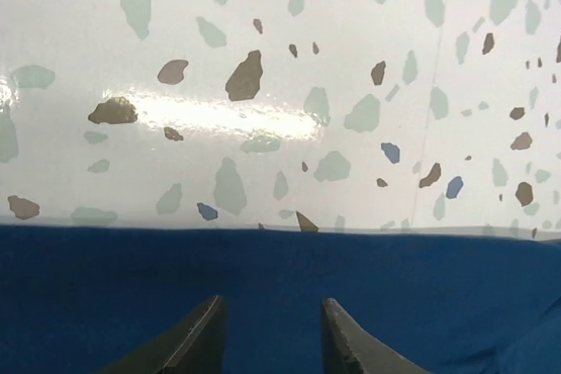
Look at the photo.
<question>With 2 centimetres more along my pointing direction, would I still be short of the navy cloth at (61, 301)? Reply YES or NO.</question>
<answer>NO</answer>
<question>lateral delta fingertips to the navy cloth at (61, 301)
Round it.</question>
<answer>Should be 0.09 metres left.</answer>
